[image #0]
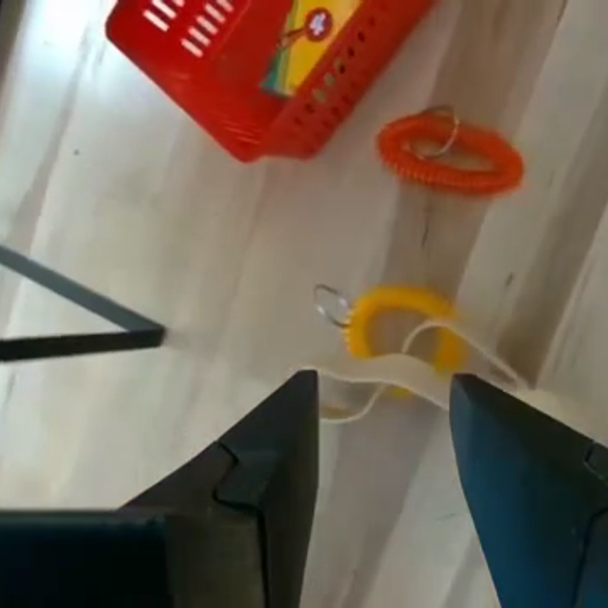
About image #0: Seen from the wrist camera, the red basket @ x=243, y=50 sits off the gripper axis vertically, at 8.6 cm up.
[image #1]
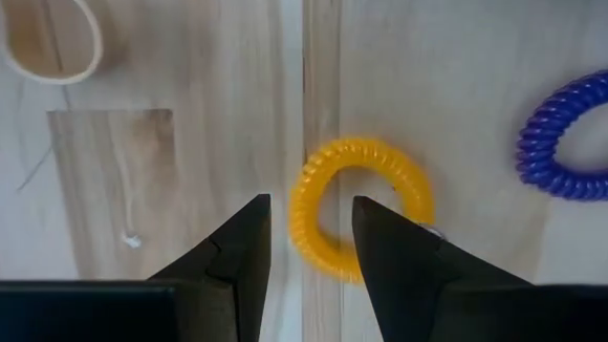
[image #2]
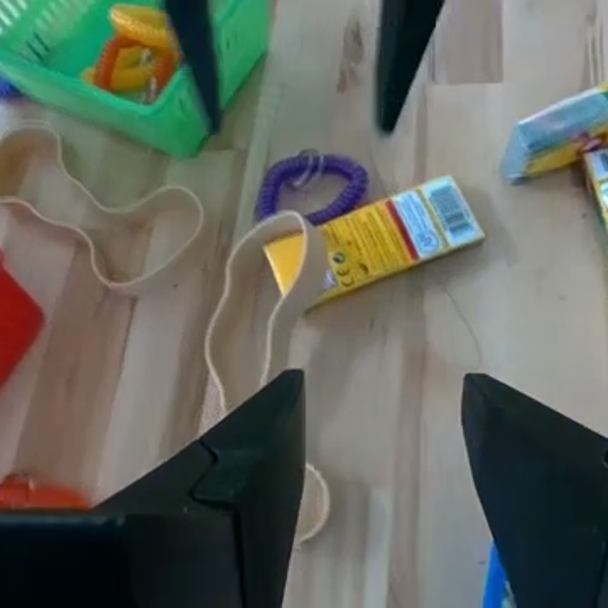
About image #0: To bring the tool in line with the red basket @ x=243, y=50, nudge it left.
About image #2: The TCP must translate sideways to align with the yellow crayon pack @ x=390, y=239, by 1.6 cm to the right.
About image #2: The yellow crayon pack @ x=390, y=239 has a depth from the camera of 25.0 cm.
